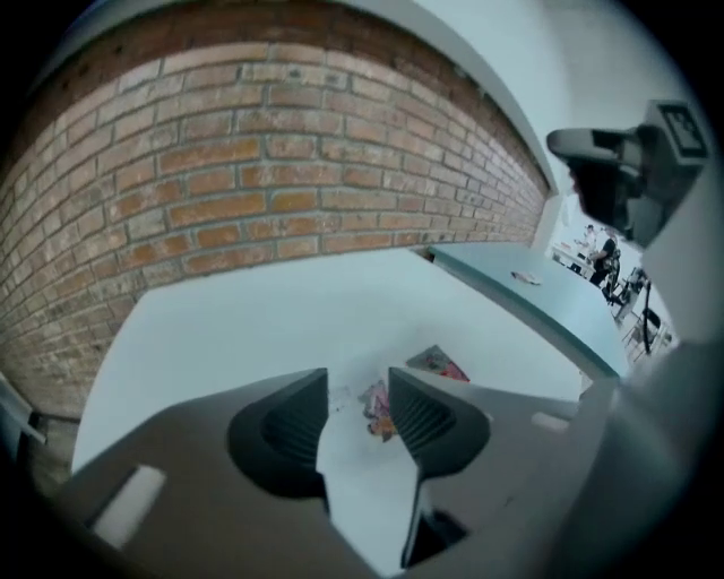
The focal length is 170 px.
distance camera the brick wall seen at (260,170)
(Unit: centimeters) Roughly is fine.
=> About 29 centimeters.
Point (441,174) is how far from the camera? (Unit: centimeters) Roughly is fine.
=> About 49 centimeters.
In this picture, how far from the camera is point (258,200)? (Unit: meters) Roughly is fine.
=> About 0.32 meters.
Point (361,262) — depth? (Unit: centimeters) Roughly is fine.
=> About 46 centimeters.
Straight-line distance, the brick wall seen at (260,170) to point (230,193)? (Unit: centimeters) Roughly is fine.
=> About 8 centimeters.
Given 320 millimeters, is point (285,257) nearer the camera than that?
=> No.
